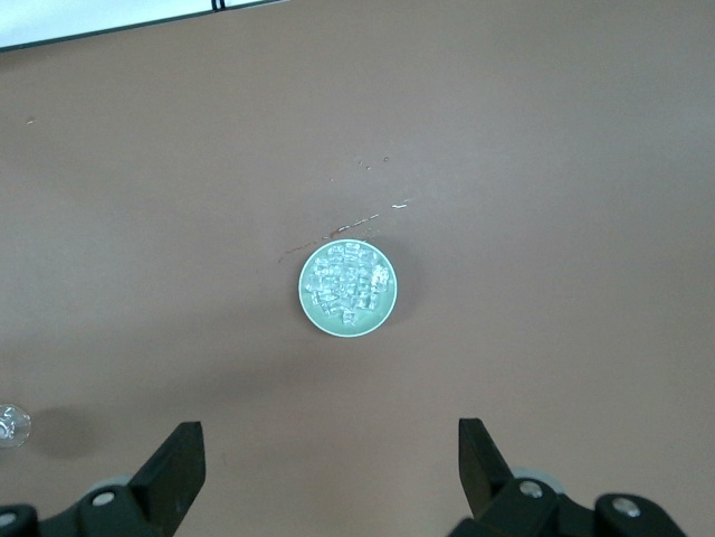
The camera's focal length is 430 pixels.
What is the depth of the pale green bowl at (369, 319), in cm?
58.6
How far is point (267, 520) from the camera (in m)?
0.67
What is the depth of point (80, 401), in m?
0.65
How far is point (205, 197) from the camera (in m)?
0.63
